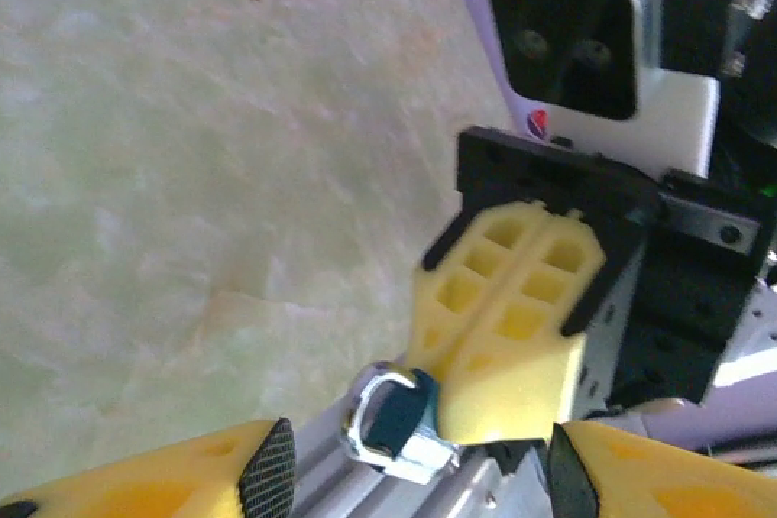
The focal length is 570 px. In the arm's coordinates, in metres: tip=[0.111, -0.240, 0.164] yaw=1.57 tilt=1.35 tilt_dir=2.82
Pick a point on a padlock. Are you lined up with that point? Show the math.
Padlock: at (389, 418)
Spot straight below the gripper: (1, 516)
Offset right in the image ≈ 0.022 m
Offset up in the image ≈ 0.011 m
Image right, in the arm's axes = (cos(yaw), sin(yaw)) = (cos(1.57), sin(1.57)) = (0.001, 1.000)
Image up, in the arm's axes = (-sin(yaw), cos(yaw)) = (-1.000, 0.001)
Move = offset right × image right + offset up × image up = 0.022 × (0.001, 1.000) + 0.011 × (-1.000, 0.001) = (-0.011, 0.022) m
Goal = tip + move = (0.111, -0.240) + (-0.011, 0.022) = (0.100, -0.218) m
Distance to move = √((-0.011)² + 0.022²) = 0.025 m
Lined up (within 0.02 m)? 0.025 ≥ 0.02, so no
